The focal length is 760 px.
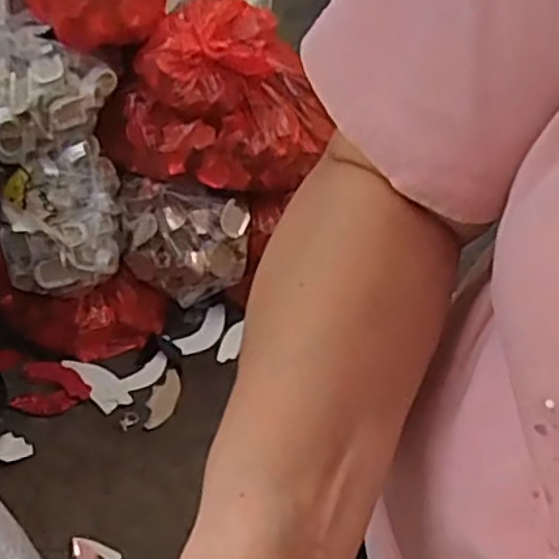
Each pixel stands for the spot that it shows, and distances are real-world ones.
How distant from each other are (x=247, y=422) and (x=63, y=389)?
938mm

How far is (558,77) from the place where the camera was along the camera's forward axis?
235 millimetres

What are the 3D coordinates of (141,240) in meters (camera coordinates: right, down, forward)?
(-0.207, -0.055, 1.117)

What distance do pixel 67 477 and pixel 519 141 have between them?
2.980ft

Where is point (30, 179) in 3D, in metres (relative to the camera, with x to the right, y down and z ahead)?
(-0.346, -0.136, 1.034)

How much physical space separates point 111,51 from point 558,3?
0.906 metres

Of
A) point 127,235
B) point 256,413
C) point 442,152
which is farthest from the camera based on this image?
point 127,235

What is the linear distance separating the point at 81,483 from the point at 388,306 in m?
0.853

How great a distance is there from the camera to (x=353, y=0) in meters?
0.292

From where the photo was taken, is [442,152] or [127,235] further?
[127,235]

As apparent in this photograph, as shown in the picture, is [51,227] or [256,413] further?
[51,227]

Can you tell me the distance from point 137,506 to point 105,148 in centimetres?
51.8

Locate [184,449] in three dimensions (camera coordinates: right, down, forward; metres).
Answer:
(-0.141, 0.250, 1.092)

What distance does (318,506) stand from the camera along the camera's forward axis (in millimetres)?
223

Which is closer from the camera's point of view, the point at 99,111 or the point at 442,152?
the point at 442,152

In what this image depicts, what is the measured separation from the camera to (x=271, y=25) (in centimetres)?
111.2

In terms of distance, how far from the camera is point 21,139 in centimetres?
100.5

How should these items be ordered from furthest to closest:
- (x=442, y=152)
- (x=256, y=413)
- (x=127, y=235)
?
(x=127, y=235) → (x=442, y=152) → (x=256, y=413)

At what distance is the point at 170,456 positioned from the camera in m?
1.083

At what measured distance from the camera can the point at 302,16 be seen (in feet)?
6.666

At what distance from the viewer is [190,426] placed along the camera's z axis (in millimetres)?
1116

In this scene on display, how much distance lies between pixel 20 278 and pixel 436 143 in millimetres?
897

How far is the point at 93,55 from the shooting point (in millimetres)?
1042
